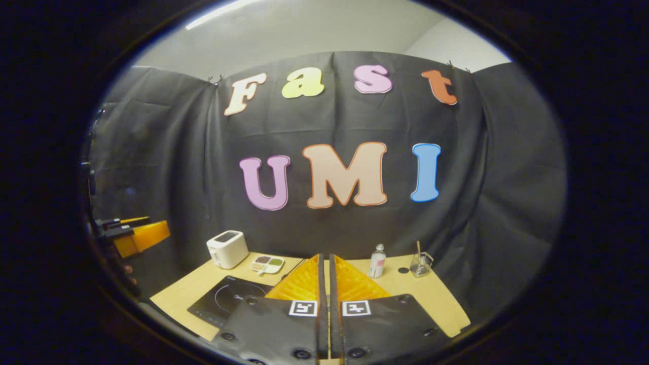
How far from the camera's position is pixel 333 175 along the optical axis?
716mm

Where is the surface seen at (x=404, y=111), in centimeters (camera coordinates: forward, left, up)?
(64.2, -38.5, 41.5)

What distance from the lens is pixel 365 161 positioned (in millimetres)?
690

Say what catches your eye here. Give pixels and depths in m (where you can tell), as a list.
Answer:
- white toaster (227, 248): 0.599 m
- stick (419, 248): 0.605 m
- small bottle (376, 261): 0.582 m
- cooktop (228, 301)

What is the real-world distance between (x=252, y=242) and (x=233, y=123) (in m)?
0.780

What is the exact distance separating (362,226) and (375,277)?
0.288 m

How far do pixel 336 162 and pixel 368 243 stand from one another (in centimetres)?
47.5

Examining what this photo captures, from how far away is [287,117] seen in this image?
0.717 m

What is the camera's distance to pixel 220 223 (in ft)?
2.569

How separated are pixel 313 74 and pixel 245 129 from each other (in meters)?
0.502

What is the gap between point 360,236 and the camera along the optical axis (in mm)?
753

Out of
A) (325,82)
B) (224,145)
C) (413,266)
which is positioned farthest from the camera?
(224,145)

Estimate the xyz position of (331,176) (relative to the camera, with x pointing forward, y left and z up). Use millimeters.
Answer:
(718, -28, 50)

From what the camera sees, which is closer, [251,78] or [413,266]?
[413,266]

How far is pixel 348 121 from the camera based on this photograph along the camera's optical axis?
0.684 meters

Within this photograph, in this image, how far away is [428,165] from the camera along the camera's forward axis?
66.0 centimetres

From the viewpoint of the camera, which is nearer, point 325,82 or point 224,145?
point 325,82

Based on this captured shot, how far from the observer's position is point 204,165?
0.774 meters
